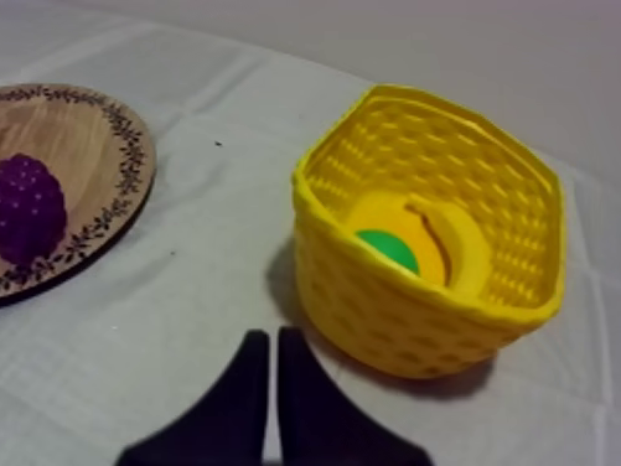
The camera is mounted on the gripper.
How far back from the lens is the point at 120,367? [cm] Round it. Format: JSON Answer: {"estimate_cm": 27}
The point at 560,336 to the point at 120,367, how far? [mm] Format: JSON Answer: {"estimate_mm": 348}
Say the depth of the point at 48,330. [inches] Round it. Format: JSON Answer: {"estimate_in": 11}
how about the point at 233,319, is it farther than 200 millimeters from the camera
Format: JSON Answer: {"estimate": true}
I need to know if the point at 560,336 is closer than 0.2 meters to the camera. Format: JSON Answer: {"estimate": false}
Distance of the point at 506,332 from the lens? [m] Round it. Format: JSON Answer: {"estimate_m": 0.24}
